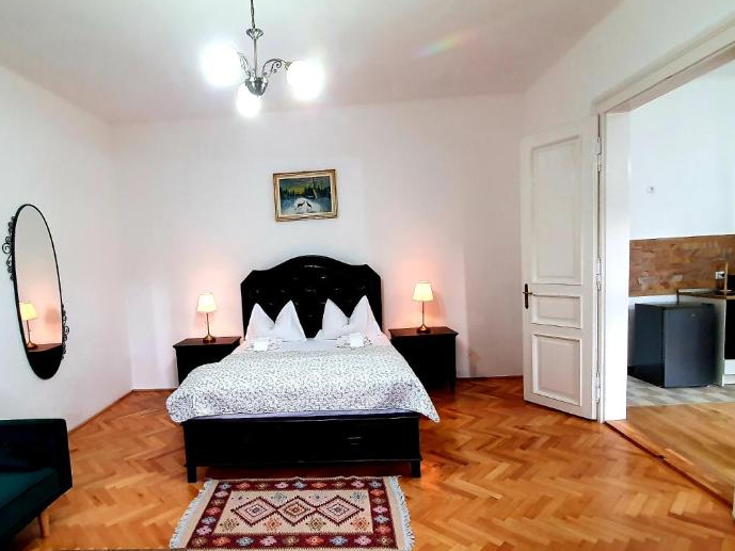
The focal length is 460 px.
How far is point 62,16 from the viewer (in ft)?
9.07

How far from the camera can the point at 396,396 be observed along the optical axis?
9.61 feet

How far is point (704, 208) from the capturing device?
18.1ft

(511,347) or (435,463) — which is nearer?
(435,463)

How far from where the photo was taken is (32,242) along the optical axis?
3397 mm

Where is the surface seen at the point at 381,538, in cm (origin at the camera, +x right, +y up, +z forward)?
(6, -135, 226)

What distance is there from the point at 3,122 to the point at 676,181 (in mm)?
6391

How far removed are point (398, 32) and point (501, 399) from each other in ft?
10.7

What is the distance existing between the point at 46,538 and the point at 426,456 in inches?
93.6

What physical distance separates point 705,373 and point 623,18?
135 inches

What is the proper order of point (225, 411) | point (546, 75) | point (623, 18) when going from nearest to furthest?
point (225, 411) < point (623, 18) < point (546, 75)

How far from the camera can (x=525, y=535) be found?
233 cm

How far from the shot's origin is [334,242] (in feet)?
16.6

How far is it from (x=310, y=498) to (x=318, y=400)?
59 cm

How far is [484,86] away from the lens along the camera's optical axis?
4.79 m

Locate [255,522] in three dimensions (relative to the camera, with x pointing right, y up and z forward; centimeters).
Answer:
(-63, -137, 238)

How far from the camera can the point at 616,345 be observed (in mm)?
3790

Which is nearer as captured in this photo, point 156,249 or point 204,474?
point 204,474

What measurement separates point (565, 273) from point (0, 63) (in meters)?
4.67

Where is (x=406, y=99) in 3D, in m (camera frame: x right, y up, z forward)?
(0.36, 1.77, 4.97)

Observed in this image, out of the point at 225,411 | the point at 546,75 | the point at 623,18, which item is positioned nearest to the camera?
the point at 225,411

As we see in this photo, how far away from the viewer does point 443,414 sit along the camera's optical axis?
13.5ft

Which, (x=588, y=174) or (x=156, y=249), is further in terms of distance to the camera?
(x=156, y=249)
